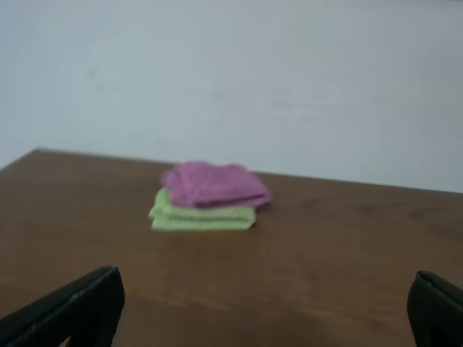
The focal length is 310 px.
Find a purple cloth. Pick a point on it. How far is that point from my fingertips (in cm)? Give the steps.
Where the fingertips would meet: pixel (260, 284), depth ≈ 9.5 cm
Purple cloth: pixel (206, 186), depth ≈ 49.2 cm
Forward = object depth − fingertip depth = 49.2 − 9.5 = 39.7 cm
Right of the fingertips ≈ -8.8 cm
Down from the fingertips ≈ -1.4 cm
Total distance = √(forward² + right² + down²) = √(39.7² + (-8.8)² + (-1.4)²) = 40.7 cm
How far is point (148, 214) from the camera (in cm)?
53.5
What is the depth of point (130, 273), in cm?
42.2
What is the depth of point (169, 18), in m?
0.607
